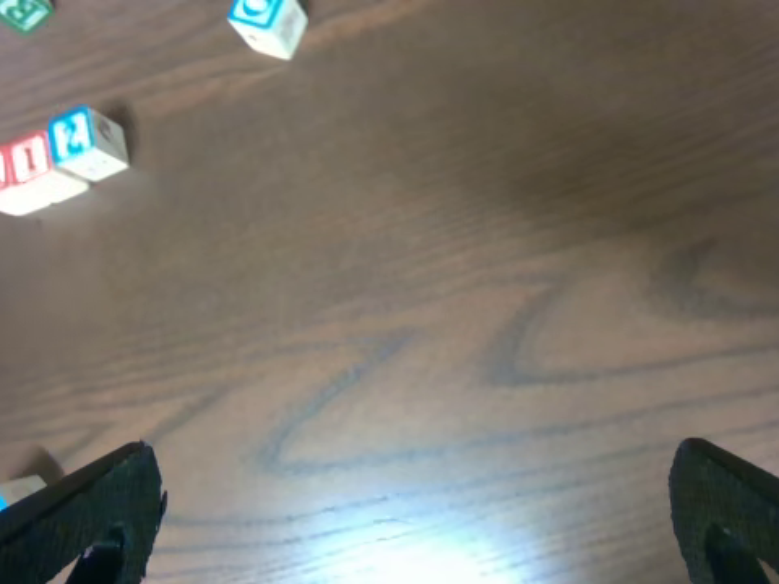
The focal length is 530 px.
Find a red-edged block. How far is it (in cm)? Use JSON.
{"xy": [17, 180], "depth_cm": 31.5}
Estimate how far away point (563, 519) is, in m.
0.255
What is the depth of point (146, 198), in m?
0.332
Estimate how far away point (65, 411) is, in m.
0.323
